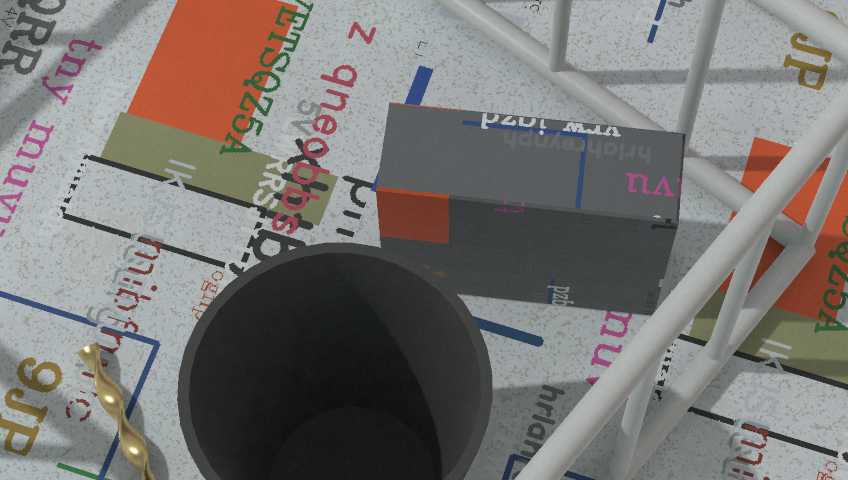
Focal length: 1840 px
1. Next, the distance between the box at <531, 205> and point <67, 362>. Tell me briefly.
Roughly 15.9 cm in a straight line.
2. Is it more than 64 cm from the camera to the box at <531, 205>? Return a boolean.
false
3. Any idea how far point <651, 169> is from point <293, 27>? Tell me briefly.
roughly 15.7 cm
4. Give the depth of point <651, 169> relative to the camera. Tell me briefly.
Roughly 51.7 cm.
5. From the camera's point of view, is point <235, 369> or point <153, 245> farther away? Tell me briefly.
Point <153, 245>, it's more distant.
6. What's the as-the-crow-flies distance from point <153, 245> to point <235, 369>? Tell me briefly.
About 9.8 cm apart.
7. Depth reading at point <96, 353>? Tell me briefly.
Roughly 56.4 cm.
